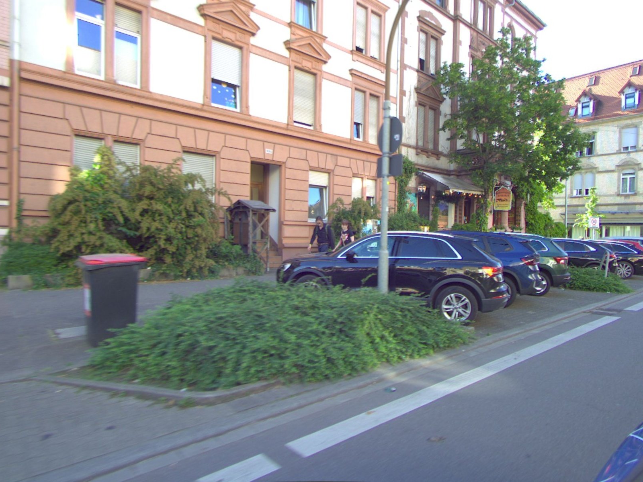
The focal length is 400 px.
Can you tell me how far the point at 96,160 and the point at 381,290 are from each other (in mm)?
8198

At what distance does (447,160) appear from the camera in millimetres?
21045

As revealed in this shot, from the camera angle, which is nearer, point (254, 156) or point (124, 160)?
point (124, 160)

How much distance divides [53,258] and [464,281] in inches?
335

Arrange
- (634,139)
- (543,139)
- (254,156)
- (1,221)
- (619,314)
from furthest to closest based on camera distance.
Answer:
(634,139)
(543,139)
(254,156)
(1,221)
(619,314)

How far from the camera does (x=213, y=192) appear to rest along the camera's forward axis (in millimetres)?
12787

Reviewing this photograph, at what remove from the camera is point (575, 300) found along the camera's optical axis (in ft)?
31.9

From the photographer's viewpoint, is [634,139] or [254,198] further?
[634,139]

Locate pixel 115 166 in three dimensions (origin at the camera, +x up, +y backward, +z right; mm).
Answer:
(1977, -10921, -5641)

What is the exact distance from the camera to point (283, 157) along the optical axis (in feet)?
46.7

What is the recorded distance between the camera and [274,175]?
1490 cm

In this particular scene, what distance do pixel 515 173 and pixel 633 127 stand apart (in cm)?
2718

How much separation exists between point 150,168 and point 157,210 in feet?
3.53

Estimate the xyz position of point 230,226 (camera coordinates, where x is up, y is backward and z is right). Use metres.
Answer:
(0.46, -12.93, -2.94)

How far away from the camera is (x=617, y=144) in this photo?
1445 inches

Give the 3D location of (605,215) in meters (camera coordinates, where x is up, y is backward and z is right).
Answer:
(2.29, -37.47, 26.67)

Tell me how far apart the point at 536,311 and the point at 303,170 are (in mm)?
9195

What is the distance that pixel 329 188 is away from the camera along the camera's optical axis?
16.0m

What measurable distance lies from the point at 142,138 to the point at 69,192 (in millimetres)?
3144

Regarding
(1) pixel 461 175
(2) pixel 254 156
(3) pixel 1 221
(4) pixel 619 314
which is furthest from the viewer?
(1) pixel 461 175

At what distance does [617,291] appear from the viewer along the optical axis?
11574mm

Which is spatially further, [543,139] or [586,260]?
[543,139]

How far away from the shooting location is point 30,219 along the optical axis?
9.24 m
